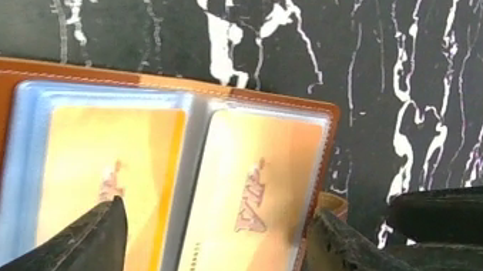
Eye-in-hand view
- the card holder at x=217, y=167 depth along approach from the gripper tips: 0.053 m
